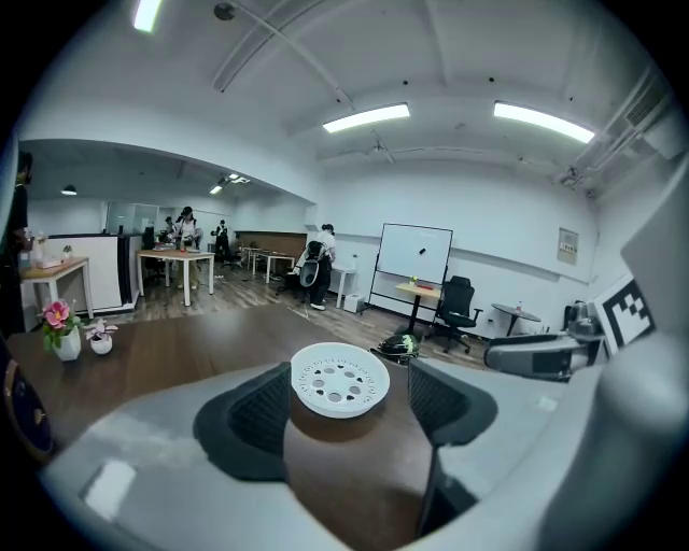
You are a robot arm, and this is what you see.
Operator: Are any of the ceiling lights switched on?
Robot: Yes, they are on.
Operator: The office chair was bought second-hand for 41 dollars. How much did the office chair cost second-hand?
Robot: The office chair cost 41 dollars.
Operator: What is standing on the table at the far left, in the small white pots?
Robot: They are small potted plants with pink flowers.
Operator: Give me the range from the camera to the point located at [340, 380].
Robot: 34 cm
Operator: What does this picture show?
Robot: A gripper holds a round white object with holes over a dark wooden table, in a large room with desks, a whiteboard and several people.
